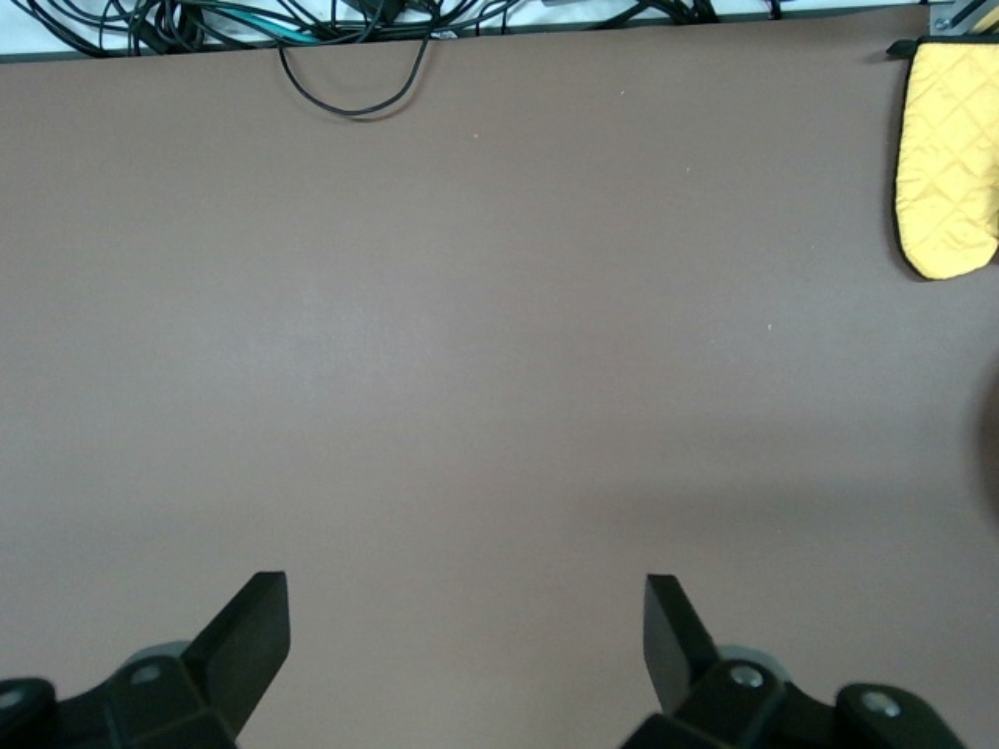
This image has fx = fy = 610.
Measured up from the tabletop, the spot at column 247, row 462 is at 0.0 cm.
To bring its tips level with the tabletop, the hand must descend 45.8 cm.
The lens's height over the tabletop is 62.1 cm.
